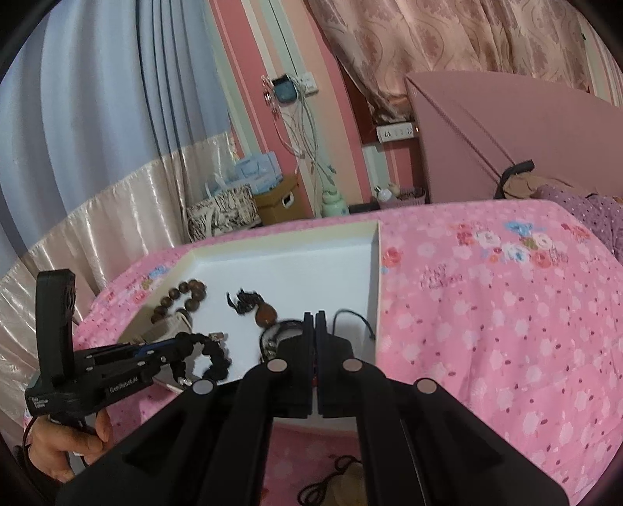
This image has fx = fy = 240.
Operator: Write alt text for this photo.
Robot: A black gripper reaches towards a shallow white tray of beaded loops and hair accessories on pink floral bedding.
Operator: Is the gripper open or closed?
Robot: The gripper looks closed, with its two black fingers close together.
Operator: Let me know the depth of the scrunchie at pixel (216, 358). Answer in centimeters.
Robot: It's roughly 20.4 cm from the lens.
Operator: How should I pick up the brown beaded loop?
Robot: Grip it gently by a bead or two and lift slowly so the loop isn't strained.
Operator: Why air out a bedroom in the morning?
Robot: It lets out moisture and stale air that build up overnight.
